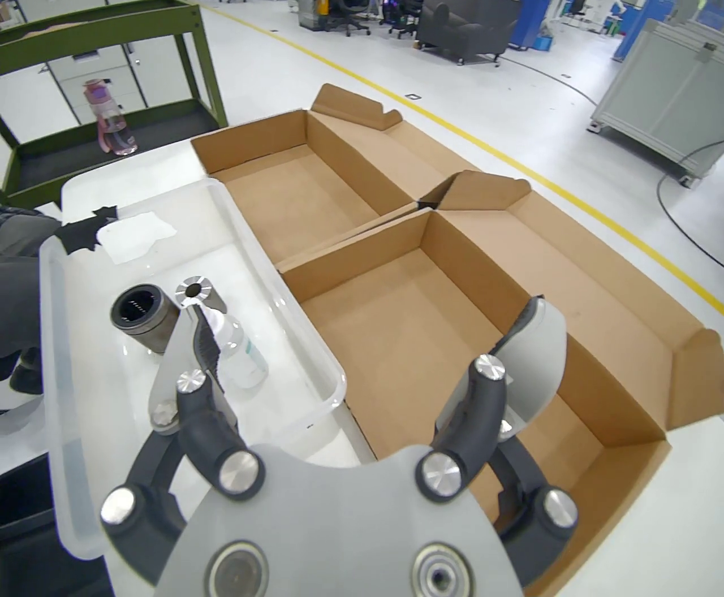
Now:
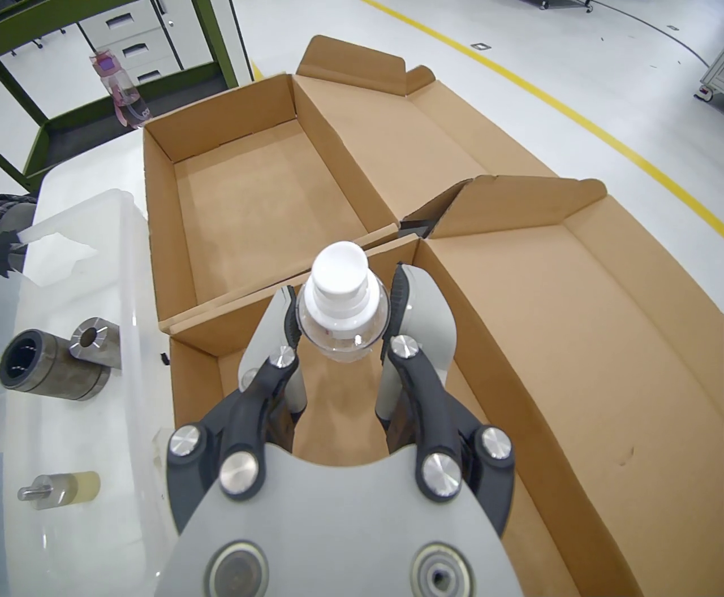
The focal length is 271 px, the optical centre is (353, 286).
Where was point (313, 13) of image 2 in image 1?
[264, 62]
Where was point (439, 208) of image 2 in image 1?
[440, 193]
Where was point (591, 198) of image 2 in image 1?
[523, 192]
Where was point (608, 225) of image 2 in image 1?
[535, 208]
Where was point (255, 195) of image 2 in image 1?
[288, 196]
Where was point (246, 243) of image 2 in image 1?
[291, 229]
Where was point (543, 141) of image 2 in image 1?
hidden
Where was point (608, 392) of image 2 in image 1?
[554, 286]
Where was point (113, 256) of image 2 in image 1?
[185, 238]
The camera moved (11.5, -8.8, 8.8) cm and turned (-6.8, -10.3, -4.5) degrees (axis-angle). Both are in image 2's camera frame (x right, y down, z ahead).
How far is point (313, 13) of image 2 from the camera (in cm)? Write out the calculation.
Same point in image 1: (264, 62)
Lens distortion: too large to triangulate
Depth by eye ~ 224.0 cm
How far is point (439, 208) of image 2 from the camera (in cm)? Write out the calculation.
Same point in image 1: (440, 193)
Lens distortion: small
Without the rotation = (440, 193) rotated by (6.8, 10.3, 4.5) degrees = (514, 156)
Shift in x = 514 - 439 = 75 px
Pixels from centre = 514 - 353 = 161 px
Depth = (focal length * move right - pixels from centre * move ahead) / shift = (271 * 11.5 - 161 * 8.8) / 75 = (3116.5 - 1416.8) / 75 = 1699.7 / 75 = 22.7 cm
